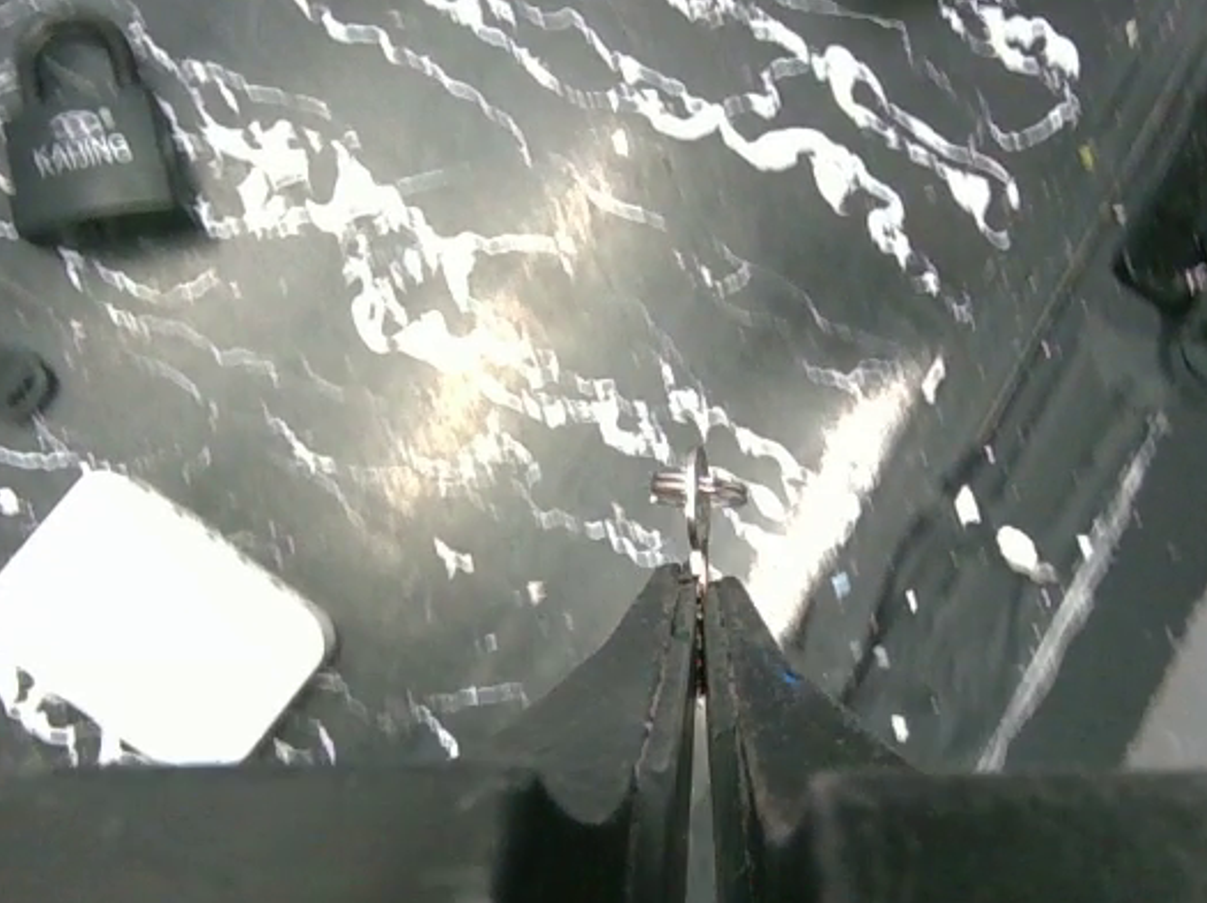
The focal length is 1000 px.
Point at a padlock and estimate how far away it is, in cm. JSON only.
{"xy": [90, 150], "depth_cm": 35.5}
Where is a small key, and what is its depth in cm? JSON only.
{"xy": [10, 382], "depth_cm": 36.3}
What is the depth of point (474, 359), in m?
0.396
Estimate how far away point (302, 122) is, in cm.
39.3
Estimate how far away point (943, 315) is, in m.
0.428
